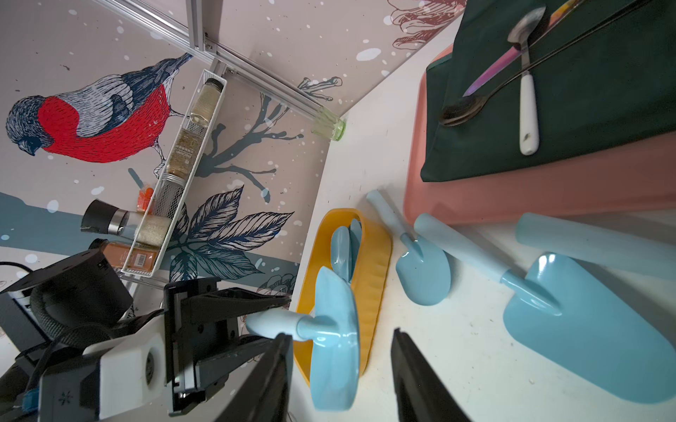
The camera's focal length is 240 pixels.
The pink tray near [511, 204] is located 22 cm from the end effector's fingertips.
